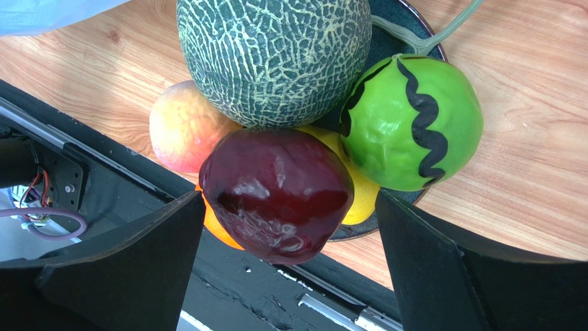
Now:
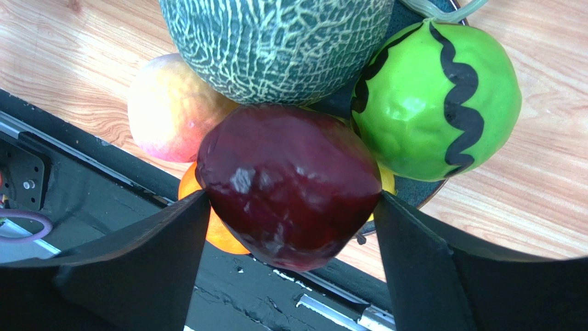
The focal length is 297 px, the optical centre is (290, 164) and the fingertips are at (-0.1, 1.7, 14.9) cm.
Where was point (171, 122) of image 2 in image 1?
[181, 140]
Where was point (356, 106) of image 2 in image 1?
[342, 131]
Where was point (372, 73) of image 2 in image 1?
[352, 104]
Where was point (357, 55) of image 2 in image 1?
[336, 90]
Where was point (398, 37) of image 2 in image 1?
[372, 72]
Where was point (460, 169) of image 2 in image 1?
[435, 180]
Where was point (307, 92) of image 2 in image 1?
[298, 121]
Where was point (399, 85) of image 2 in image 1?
[374, 113]
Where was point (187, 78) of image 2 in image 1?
[193, 102]
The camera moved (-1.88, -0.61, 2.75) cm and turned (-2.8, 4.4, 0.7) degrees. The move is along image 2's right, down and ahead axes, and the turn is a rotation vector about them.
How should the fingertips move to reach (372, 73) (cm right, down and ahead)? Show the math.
Match in image 1: (352, 104)
Lens distortion: small
With the camera's turn undone = (352, 104) rotated by (2.8, -4.4, -0.7) degrees = (328, 89)
Shift in x = 328 − 372 = -44 px
Pixels from centre = 328 − 290 = 38 px
Depth = (focal length × move right − pixels from centre × move ahead) ÷ shift = (297 × (-1.88) − 38 × 2.75) ÷ (-44) = (-558.36 − 104.5) ÷ (-44) = -662.86 ÷ (-44) = 15.1 cm
Right of the camera = (x − centre x) × depth ÷ focal length = (372 − 290) × 15.1 ÷ 297 = 4.2 cm
Down from the camera = (y − centre y) × depth ÷ focal length = (73 − 164) × 15.1 ÷ 297 = -4.6 cm
From the fingertips = (right, down, depth) − fingertips = (4.2, -4.6, 15.1) − (-0.1, 1.7, 14.9) = (4.3, -6.3, 0.2) cm
If I closed now, would that point be between the fingertips? no
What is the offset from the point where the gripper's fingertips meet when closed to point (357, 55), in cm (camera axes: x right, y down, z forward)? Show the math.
Match in image 1: (336, 90)
Lens distortion: small
With the camera's turn undone = (336, 90) rotated by (2.8, -4.4, -0.7) degrees = (312, 75)
Shift in x = 312 − 357 = -45 px
Pixels from centre = 312 − 290 = 22 px
Depth = (focal length × move right − pixels from centre × move ahead) ÷ shift = (297 × (-1.88) − 22 × 2.75) ÷ (-45) = (-558.36 − 60.5) ÷ (-45) = -618.86 ÷ (-45) = 13.8 cm
Right of the camera = (x − centre x) × depth ÷ focal length = (357 − 290) × 13.8 ÷ 297 = 3.1 cm
Down from the camera = (y − centre y) × depth ÷ focal length = (55 − 164) × 13.8 ÷ 297 = -5.1 cm
From the fingertips = (right, down, depth) − fingertips = (3.1, -5.1, 13.8) − (-0.1, 1.7, 14.9) = (3.2, -6.8, -1.1) cm
If I closed now, would that point be between the fingertips? no
